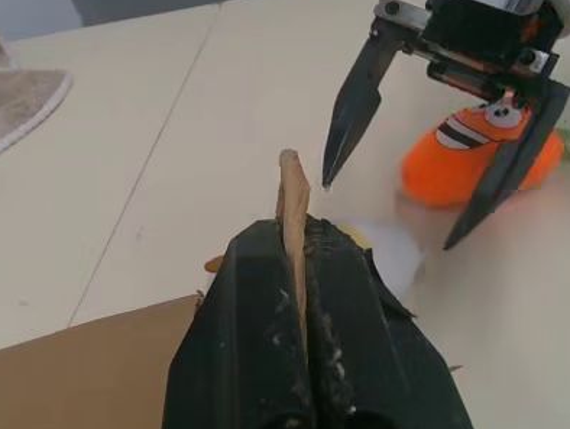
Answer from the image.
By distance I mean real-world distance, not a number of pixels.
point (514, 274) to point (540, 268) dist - 1.3 centimetres
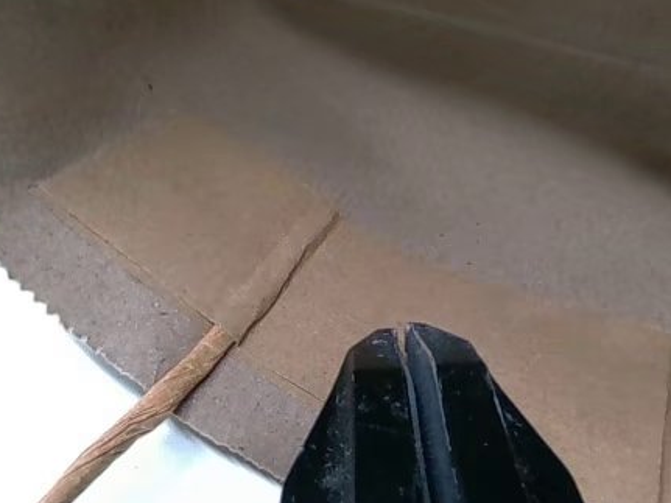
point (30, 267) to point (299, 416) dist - 6.3 centimetres
